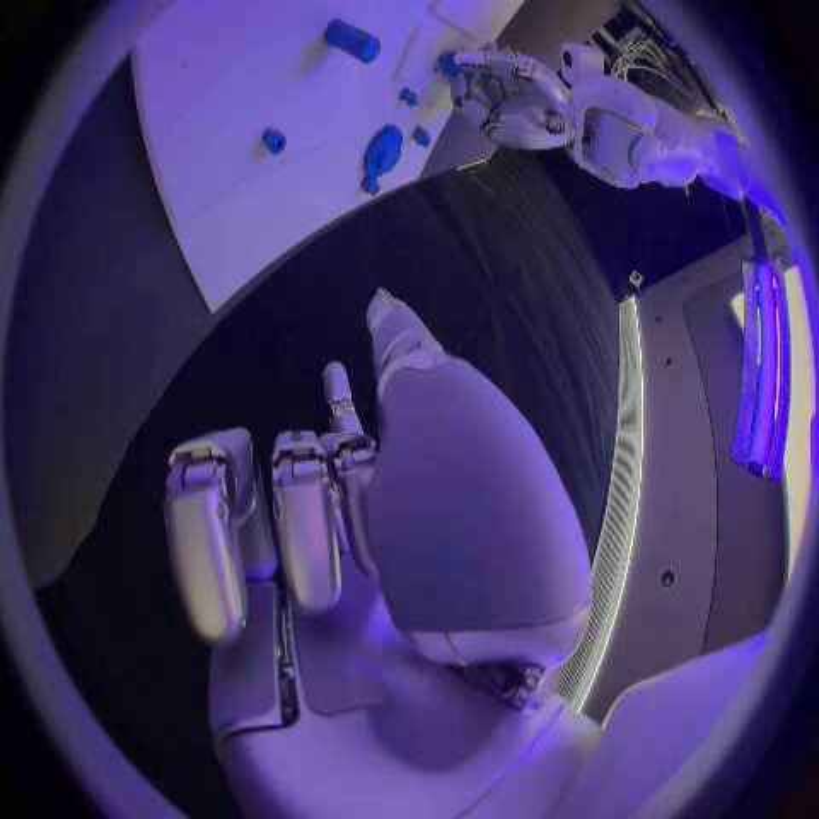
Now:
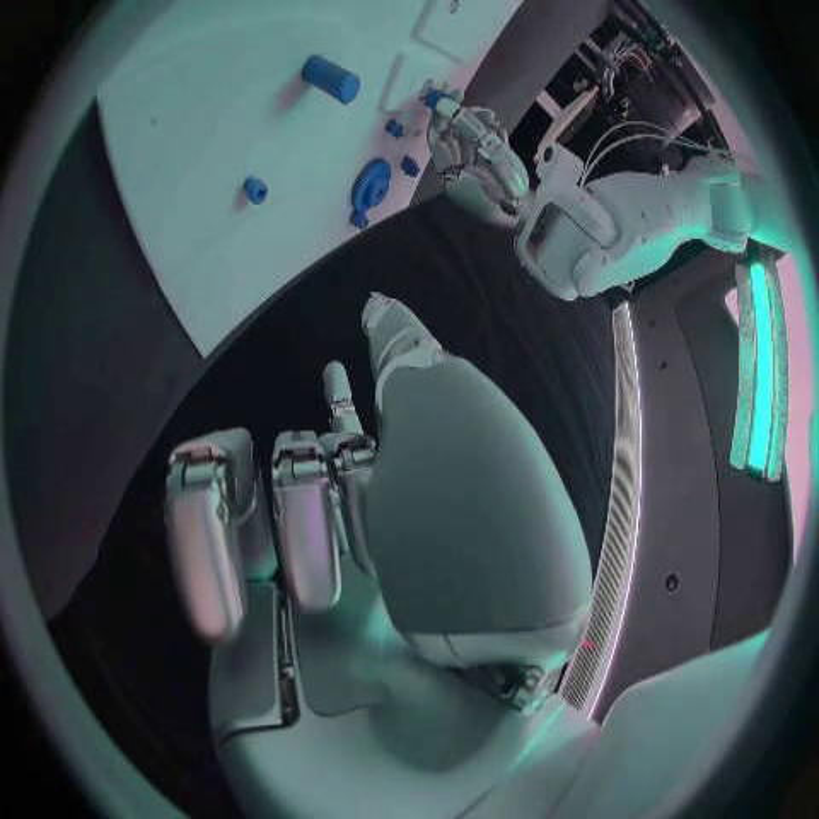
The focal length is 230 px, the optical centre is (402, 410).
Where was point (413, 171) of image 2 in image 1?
[425, 141]
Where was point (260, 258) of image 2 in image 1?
[273, 213]
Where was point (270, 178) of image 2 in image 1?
[289, 130]
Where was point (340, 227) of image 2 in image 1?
[351, 193]
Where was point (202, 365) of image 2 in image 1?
[209, 322]
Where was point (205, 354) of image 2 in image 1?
[213, 309]
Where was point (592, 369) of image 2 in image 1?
[598, 361]
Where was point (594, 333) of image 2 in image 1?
[601, 326]
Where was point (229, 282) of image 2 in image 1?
[242, 234]
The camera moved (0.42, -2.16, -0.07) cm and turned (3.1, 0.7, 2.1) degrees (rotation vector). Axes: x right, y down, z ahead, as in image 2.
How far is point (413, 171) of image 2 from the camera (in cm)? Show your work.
Same point in image 1: (425, 141)
Lens distortion: too large to triangulate
Depth by eye ≈ 25.1 cm
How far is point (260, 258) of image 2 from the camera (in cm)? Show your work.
Same point in image 1: (273, 213)
Lens distortion: too large to triangulate
Depth by eye ≈ 17.6 cm
